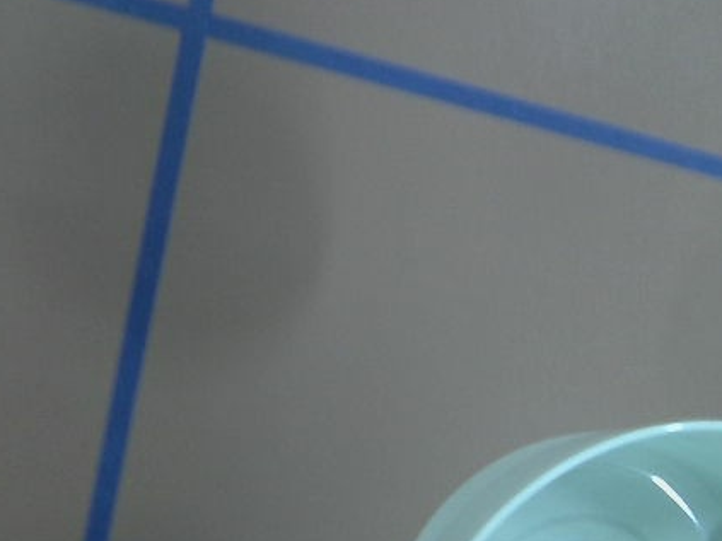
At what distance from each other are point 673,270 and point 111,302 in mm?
256

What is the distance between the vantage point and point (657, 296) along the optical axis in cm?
37.7

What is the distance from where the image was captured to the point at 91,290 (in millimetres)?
321

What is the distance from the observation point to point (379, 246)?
0.347 meters

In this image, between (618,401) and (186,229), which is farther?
(618,401)

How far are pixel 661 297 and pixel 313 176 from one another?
0.174m

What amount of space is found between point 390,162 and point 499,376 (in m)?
0.108

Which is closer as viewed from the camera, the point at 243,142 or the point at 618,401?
the point at 243,142

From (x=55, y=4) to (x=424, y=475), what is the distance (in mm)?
251

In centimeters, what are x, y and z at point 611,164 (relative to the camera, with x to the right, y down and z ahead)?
(11.5, -4.8, 37.0)

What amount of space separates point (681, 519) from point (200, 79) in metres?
0.240

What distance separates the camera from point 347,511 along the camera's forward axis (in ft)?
1.141

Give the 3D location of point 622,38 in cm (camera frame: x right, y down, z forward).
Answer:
(11.8, -10.5, 36.8)

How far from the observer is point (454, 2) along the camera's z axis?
0.351 meters

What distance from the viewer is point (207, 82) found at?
1.077 feet

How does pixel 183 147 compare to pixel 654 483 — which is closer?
pixel 654 483

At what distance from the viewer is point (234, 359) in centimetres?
33.5

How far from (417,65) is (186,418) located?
0.592 feet

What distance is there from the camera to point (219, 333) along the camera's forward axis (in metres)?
0.333

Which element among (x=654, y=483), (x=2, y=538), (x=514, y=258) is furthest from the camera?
(x=514, y=258)

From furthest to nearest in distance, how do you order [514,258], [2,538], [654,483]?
[514,258] → [2,538] → [654,483]

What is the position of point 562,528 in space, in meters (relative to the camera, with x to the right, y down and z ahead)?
(0.053, 0.067, 0.206)

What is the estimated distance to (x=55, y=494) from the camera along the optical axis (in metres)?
0.320
